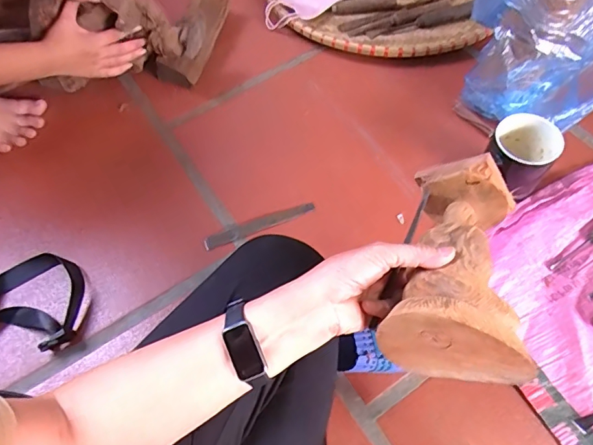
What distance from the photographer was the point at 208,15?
775mm

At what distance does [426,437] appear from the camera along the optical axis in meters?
0.498

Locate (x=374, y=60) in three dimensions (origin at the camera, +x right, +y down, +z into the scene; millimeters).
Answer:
(131, -273, 769)

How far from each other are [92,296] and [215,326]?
0.946ft

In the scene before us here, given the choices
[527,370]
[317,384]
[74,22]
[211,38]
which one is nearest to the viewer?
[527,370]

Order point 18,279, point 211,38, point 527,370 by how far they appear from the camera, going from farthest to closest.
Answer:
point 211,38, point 18,279, point 527,370

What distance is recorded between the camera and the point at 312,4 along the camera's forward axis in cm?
84.2

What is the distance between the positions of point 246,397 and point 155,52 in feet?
1.828

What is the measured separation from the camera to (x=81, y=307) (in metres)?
0.570

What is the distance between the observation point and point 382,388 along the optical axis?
526 millimetres

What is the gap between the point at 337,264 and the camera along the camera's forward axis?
0.372m

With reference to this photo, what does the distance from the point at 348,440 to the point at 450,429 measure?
4.47 inches

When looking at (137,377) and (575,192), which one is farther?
(575,192)

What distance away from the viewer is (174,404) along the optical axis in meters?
0.352

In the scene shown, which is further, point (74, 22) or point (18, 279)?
point (74, 22)

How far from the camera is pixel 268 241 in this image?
1.501 feet

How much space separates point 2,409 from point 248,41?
693 mm

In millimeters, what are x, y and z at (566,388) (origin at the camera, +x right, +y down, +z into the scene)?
(303, 186, 515)

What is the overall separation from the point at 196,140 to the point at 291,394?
1.494 ft

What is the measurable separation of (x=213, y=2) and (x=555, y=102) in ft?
1.869

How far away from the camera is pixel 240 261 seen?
18.10 inches

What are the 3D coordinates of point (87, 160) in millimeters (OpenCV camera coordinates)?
(-326, -97, 710)
